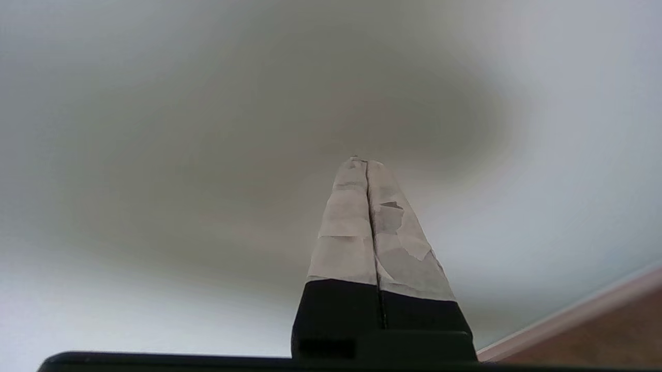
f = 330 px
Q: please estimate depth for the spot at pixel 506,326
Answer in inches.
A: 13.7 in
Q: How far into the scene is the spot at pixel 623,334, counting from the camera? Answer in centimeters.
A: 45.1 cm
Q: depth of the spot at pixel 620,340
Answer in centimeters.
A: 46.6 cm
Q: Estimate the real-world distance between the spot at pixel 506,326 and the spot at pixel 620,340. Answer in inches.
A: 10.3 in
